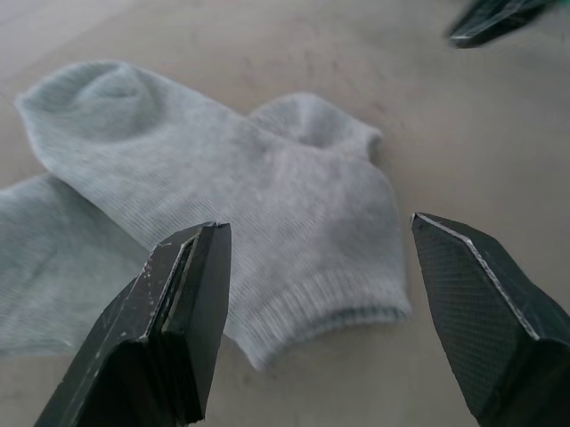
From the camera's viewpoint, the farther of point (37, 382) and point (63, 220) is point (63, 220).
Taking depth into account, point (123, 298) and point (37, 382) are 3.0 inches apart.
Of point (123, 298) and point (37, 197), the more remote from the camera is point (37, 197).
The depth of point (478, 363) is 2.6 inches.
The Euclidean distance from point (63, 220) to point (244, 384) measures 3.7 inches.
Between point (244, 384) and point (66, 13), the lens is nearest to point (244, 384).
